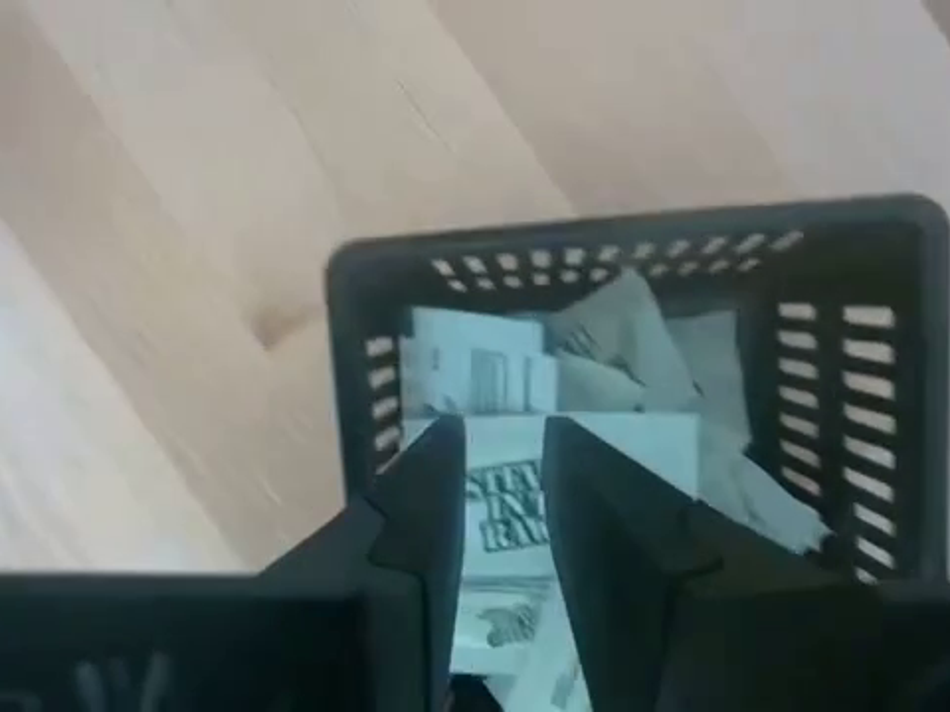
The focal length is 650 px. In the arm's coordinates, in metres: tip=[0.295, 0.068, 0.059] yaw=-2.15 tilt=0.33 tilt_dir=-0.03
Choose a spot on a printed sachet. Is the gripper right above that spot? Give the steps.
Printed sachet: at (503, 509)
Spot straight below the gripper: (509, 432)
Gap right in the picture: about -0.001 m
Gap up in the picture: about -0.017 m
Picture right, in the arm's axes = (cos(yaw), sin(yaw)) = (cos(-2.15), sin(-2.15)) = (-0.547, -0.837)
Picture up, in the arm's axes = (-sin(yaw), cos(yaw)) = (0.837, -0.547)
Move = gap right * picture right + gap up * picture up = -0.001 * (-0.547, -0.837) + (-0.017) * (0.837, -0.547) = (-0.014, 0.010) m
New position = tip + move = (0.295, 0.068) + (-0.014, 0.010) = (0.281, 0.078) m
Length of the move = sqrt((-0.014)^2 + 0.010^2) = 0.017 m
Lined up (within 0.02 m)? 0.017 < 0.02, so yes
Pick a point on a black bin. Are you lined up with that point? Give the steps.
Black bin: at (887, 347)
Spot straight below the gripper: (509, 432)
Gap right in the picture: about 0.073 m
Gap up in the picture: about 0.019 m
Picture right, in the arm's axes = (cos(yaw), sin(yaw)) = (cos(-2.15), sin(-2.15)) = (-0.547, -0.837)
Picture up, in the arm's axes = (-sin(yaw), cos(yaw)) = (0.837, -0.547)
Move = gap right * picture right + gap up * picture up = 0.073 * (-0.547, -0.837) + 0.019 * (0.837, -0.547) = (-0.024, -0.071) m
New position = tip + move = (0.295, 0.068) + (-0.024, -0.071) = (0.271, -0.003) m
Length of the move = sqrt((-0.024)^2 + (-0.071)^2) = 0.075 m
Lined up (within 0.02 m)? 0.075 >= 0.02, so no
